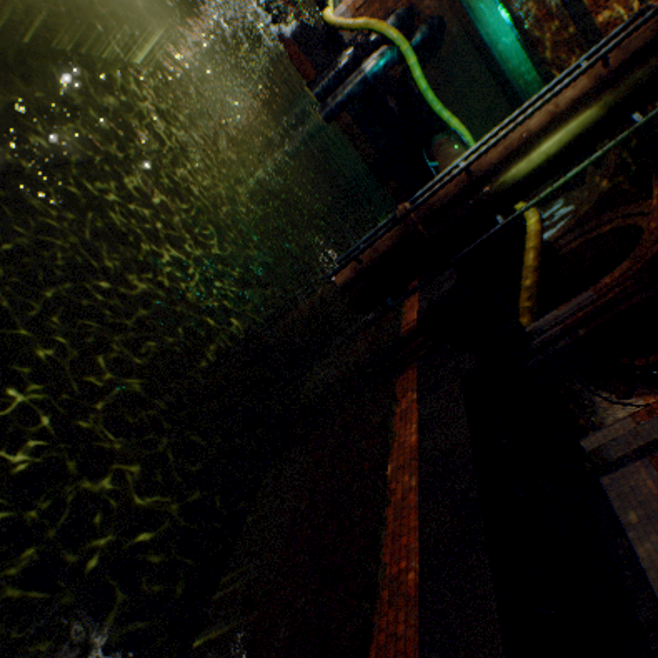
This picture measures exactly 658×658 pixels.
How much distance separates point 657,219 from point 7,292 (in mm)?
12318

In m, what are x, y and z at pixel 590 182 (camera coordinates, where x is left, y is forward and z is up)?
(-7.29, 15.94, 3.95)

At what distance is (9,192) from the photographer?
10.6 meters

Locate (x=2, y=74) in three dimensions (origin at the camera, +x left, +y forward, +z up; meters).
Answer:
(6.85, 11.90, 5.20)

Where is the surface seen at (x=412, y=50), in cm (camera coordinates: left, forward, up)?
(-293, 2098, 975)

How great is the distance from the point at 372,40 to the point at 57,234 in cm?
1641

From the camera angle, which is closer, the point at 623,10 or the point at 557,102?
the point at 557,102

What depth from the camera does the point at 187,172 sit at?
18579 millimetres

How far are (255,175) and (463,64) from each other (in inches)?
391

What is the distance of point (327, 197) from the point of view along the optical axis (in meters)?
24.1

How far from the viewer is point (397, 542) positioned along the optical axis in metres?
5.26

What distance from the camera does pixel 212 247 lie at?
16739 millimetres

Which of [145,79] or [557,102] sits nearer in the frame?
[557,102]

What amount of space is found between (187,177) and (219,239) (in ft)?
9.12

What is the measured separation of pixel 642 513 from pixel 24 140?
13131 millimetres

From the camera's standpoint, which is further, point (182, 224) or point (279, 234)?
point (279, 234)

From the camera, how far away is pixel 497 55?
19210 mm

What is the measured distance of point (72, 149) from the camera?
13.2 meters

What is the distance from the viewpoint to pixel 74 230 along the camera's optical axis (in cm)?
1173

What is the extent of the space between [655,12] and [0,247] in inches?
416

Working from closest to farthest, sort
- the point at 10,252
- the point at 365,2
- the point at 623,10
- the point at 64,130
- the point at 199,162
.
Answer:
the point at 623,10
the point at 10,252
the point at 64,130
the point at 199,162
the point at 365,2

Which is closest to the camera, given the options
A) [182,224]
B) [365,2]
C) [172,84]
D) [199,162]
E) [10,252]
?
[10,252]

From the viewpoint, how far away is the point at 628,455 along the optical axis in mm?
7167
